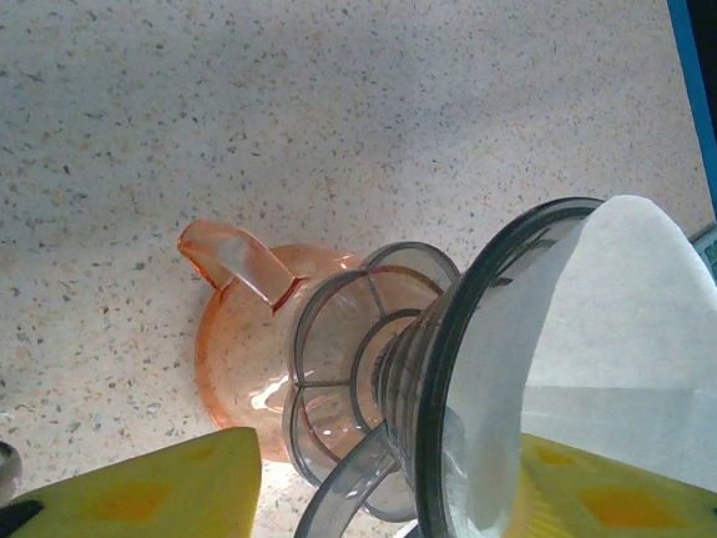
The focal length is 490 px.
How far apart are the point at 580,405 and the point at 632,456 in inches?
0.76

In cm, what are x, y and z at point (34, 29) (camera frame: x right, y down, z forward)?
(-13.2, -9.7, 19.9)

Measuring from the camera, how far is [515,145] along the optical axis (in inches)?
13.67

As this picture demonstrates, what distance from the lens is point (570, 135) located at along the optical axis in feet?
1.251

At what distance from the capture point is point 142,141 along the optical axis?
218 mm

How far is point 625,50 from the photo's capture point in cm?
43.1

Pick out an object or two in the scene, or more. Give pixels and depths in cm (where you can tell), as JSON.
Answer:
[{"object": "filter", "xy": [630, 317], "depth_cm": 13.0}, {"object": "server", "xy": [237, 355], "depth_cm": 23.3}, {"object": "dripper", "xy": [438, 366]}]

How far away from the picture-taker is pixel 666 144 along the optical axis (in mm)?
460

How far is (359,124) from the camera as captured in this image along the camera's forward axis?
0.914ft

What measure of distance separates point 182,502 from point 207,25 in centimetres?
23.3

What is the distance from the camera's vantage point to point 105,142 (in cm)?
21.0

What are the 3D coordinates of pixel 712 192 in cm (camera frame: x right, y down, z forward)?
(38.8, -8.3, 52.0)

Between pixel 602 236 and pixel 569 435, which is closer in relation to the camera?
pixel 602 236

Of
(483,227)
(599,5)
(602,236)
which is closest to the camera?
(602,236)

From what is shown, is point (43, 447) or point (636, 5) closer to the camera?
point (43, 447)

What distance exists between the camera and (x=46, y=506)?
0.063m

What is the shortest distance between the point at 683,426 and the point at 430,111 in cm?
23.0

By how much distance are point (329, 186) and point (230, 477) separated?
0.205 metres
